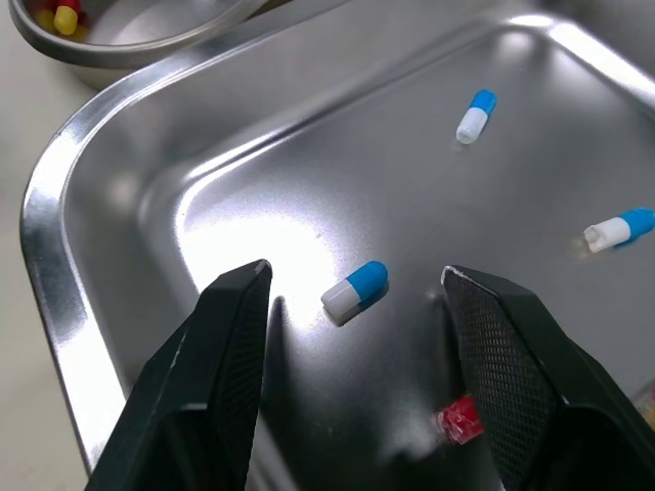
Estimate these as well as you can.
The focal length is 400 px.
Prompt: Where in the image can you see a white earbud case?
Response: No white earbud case in view, so I can't say.

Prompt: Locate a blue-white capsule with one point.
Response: (x=355, y=291)

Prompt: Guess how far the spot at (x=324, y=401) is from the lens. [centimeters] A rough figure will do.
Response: About 10 cm.

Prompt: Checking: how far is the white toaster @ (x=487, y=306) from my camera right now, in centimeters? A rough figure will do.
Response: I can't answer that: there isn't a white toaster in the photo.

